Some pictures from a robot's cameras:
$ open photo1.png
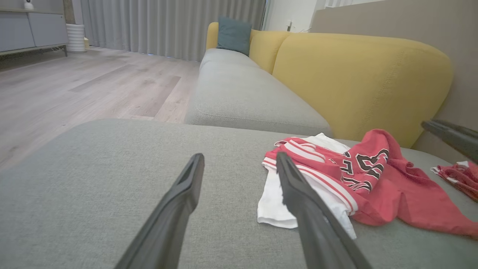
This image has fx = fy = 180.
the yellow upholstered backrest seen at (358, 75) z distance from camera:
66.2 cm
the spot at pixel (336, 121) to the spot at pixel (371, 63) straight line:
23.6 cm
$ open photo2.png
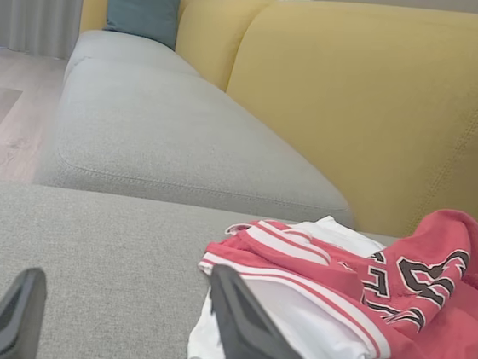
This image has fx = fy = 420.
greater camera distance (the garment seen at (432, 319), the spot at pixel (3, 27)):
the spot at pixel (3, 27)
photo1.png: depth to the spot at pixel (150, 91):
163.2 cm
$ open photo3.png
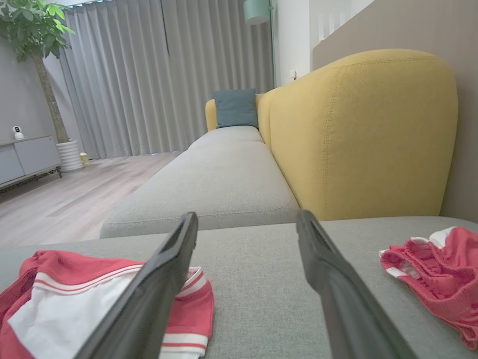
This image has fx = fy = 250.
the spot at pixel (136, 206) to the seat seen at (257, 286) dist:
51.8 cm
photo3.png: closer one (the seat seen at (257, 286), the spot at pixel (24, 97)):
the seat seen at (257, 286)
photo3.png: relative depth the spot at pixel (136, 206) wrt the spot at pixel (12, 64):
-206.7 cm
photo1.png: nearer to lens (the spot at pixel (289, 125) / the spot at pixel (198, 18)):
the spot at pixel (289, 125)
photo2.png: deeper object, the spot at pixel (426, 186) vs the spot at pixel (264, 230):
the spot at pixel (426, 186)
